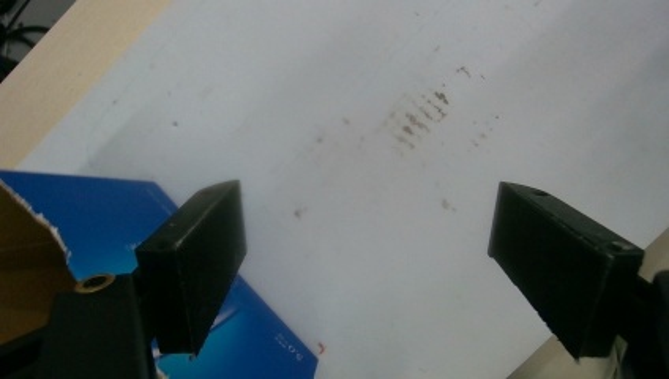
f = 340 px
how far away is the surface at (534, 63) from the surface at (633, 51)
[cm] Say it as you would aloud. Nine centimetres.
Can you estimate how far the surface at (270, 354) is from the surface at (447, 105)? [cm] Say it as you would aloud. Twenty-eight centimetres.
From the camera, how far is the surface at (447, 105)? [cm] Say it as you would aloud. Thirty-three centimetres.
Order the surface at (270, 354) and the surface at (499, 329) by distance to the camera: which is closest? The surface at (270, 354).
What depth does the camera see the surface at (57, 27) at? [cm] Say it as you would aloud. Thirty-seven centimetres.
So how far away from us is the surface at (597, 348) in this picture? [cm] Say it as you would aloud. Seven centimetres.
Distance of the surface at (633, 51) from camera < 17 centimetres? No.
I want to know how far the surface at (499, 329) is from the surface at (57, 27). [cm] Say it as you would aloud. Fifty-six centimetres.
